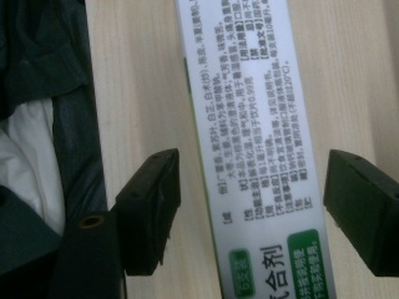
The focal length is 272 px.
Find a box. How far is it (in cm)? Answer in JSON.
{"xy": [257, 155], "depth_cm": 6.5}
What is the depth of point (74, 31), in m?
0.237
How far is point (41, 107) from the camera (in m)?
0.226
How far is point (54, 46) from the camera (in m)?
0.231
